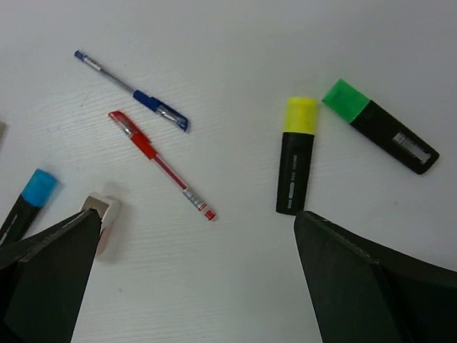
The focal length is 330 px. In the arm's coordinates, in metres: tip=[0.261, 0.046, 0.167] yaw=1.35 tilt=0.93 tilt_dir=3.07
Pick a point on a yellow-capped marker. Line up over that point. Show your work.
Yellow-capped marker: pixel (297, 154)
Spot straight below the gripper: (232, 204)
Gap right in the image ~ 0.059 m
Gap up in the image ~ 0.043 m
Image right, in the arm's axes = (cos(yaw), sin(yaw)) = (cos(1.35), sin(1.35)) = (0.219, 0.976)
Image up, in the arm's axes = (-sin(yaw), cos(yaw)) = (-0.976, 0.219)
Move = gap right * image right + gap up * image up = 0.059 * (0.219, 0.976) + 0.043 * (-0.976, 0.219) = (-0.029, 0.067) m
Target = tip + move = (0.261, 0.046) + (-0.029, 0.067) = (0.232, 0.113) m
Length of the move = sqrt((-0.029)**2 + 0.067**2) = 0.073 m
Lined up already (within 0.02 m)? 0.073 >= 0.02, so no
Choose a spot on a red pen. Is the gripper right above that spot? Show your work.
Red pen: pixel (162, 164)
Spot straight below the gripper: (232, 204)
Gap right in the image ~ -0.066 m
Gap up in the image ~ 0.037 m
Image right, in the arm's axes = (cos(yaw), sin(yaw)) = (cos(1.35), sin(1.35)) = (0.219, 0.976)
Image up, in the arm's axes = (-sin(yaw), cos(yaw)) = (-0.976, 0.219)
Move = gap right * image right + gap up * image up = -0.066 * (0.219, 0.976) + 0.037 * (-0.976, 0.219) = (-0.051, -0.056) m
Target = tip + move = (0.261, 0.046) + (-0.051, -0.056) = (0.210, -0.010) m
Length of the move = sqrt((-0.051)**2 + (-0.056)**2) = 0.076 m
Lined up (within 0.02 m)? 0.076 >= 0.02, so no
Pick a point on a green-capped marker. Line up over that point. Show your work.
Green-capped marker: pixel (380, 126)
Spot straight below the gripper: (232, 204)
Gap right in the image ~ 0.128 m
Gap up in the image ~ 0.066 m
Image right, in the arm's axes = (cos(yaw), sin(yaw)) = (cos(1.35), sin(1.35)) = (0.219, 0.976)
Image up, in the arm's axes = (-sin(yaw), cos(yaw)) = (-0.976, 0.219)
Move = gap right * image right + gap up * image up = 0.128 * (0.219, 0.976) + 0.066 * (-0.976, 0.219) = (-0.036, 0.139) m
Target = tip + move = (0.261, 0.046) + (-0.036, 0.139) = (0.225, 0.185) m
Length of the move = sqrt((-0.036)**2 + 0.139**2) = 0.144 m
Lined up already (within 0.02 m)? 0.144 >= 0.02, so no
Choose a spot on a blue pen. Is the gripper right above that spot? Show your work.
Blue pen: pixel (130, 90)
Spot straight below the gripper: (232, 204)
Gap right in the image ~ -0.100 m
Gap up in the image ~ 0.114 m
Image right, in the arm's axes = (cos(yaw), sin(yaw)) = (cos(1.35), sin(1.35)) = (0.219, 0.976)
Image up, in the arm's axes = (-sin(yaw), cos(yaw)) = (-0.976, 0.219)
Move = gap right * image right + gap up * image up = -0.100 * (0.219, 0.976) + 0.114 * (-0.976, 0.219) = (-0.133, -0.073) m
Target = tip + move = (0.261, 0.046) + (-0.133, -0.073) = (0.128, -0.027) m
Length of the move = sqrt((-0.133)**2 + (-0.073)**2) = 0.152 m
Lined up (within 0.02 m)? 0.152 >= 0.02, so no
